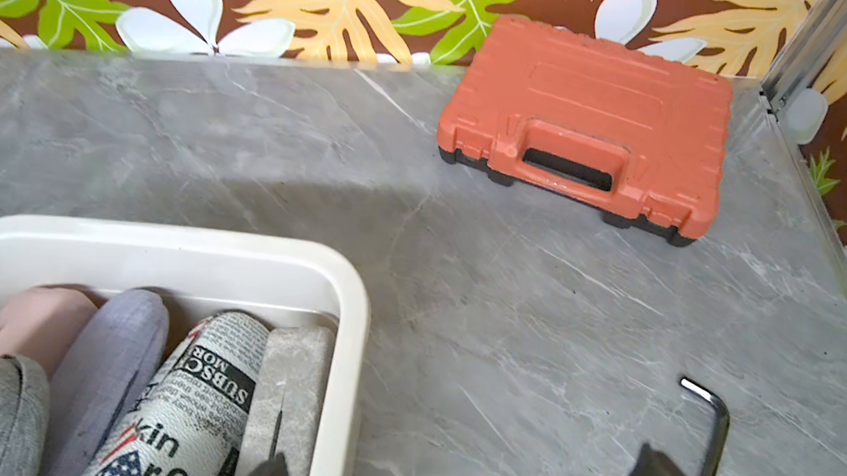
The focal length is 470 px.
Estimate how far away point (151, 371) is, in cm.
26.3
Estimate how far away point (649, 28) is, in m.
0.558
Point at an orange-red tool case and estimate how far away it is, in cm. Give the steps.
Location: (578, 116)
Edge pixels: (460, 85), (722, 168)
Apparent size = sqrt((722 - 460)^2 + (168 - 85)^2) = 275 px
Real size: about 26.1 cm
Distance from the camera = focal length * real size / apparent size = 470 * 26.1 / 275 = 44.6 cm
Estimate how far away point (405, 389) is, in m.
0.379
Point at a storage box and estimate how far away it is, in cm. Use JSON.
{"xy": [287, 280], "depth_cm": 26.9}
